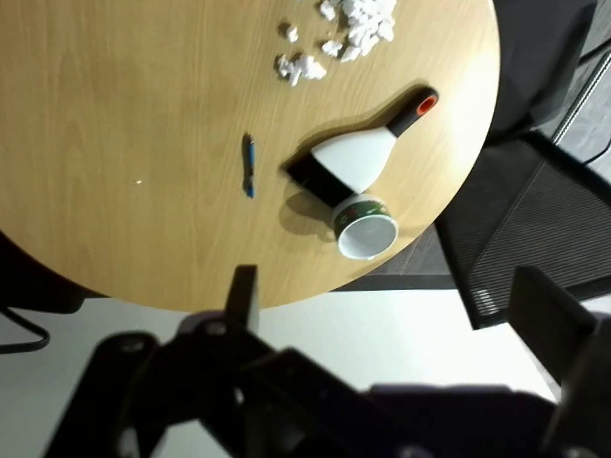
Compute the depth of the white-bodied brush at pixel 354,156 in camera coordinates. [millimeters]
Estimated at 875 mm.

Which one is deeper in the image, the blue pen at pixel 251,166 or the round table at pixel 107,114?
The blue pen, I'd say.

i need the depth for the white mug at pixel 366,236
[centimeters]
Looks like 96.3 cm.

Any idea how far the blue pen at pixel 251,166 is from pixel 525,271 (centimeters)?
That's roughly 74.3 cm.

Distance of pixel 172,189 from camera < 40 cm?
no

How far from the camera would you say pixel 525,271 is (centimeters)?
Maybe 15.4 cm.

